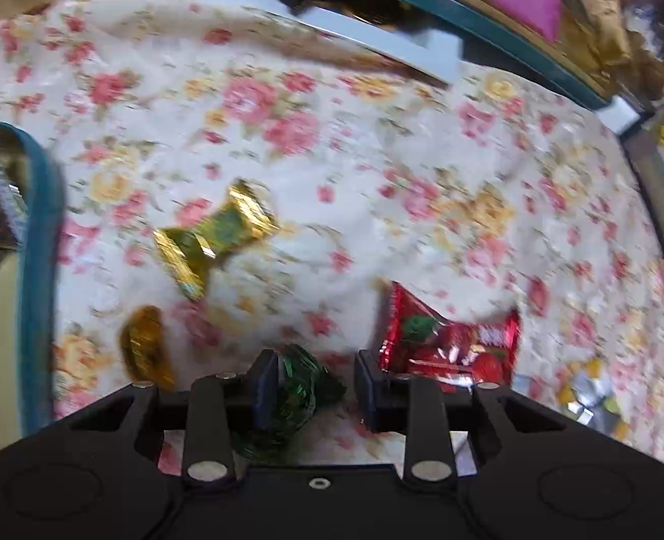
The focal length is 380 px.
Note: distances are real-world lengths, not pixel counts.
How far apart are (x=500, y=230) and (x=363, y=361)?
0.419 feet

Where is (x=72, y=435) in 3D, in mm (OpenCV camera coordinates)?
(-53, 34, 60)

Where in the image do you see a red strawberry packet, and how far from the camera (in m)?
(450,346), 0.178 m

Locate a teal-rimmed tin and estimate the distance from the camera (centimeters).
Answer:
(40, 254), 13.1 centimeters

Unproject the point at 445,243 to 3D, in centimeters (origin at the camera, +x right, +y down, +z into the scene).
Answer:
(6.1, -1.4, 19.8)

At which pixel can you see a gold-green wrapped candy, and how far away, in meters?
(216, 239), 0.156 meters

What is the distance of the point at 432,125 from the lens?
203mm

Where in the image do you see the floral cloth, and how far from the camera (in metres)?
(317, 153), 0.188 metres

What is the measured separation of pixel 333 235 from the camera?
184 mm

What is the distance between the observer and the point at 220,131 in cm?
17.8

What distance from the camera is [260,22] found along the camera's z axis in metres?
0.167

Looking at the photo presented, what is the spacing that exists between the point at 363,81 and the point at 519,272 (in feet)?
0.462

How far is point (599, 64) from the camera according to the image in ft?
0.708

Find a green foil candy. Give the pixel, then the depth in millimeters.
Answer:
(300, 389), 150 millimeters

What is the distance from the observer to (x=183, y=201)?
170mm

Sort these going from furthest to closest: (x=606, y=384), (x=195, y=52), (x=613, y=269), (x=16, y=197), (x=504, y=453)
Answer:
(x=613, y=269), (x=606, y=384), (x=195, y=52), (x=16, y=197), (x=504, y=453)

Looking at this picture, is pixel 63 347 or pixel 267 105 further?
pixel 267 105

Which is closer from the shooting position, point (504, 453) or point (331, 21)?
point (504, 453)

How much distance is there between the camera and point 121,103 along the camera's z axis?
166mm

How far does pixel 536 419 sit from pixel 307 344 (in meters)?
0.116

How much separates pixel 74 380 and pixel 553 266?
0.914 feet

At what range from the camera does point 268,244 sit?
17.7cm
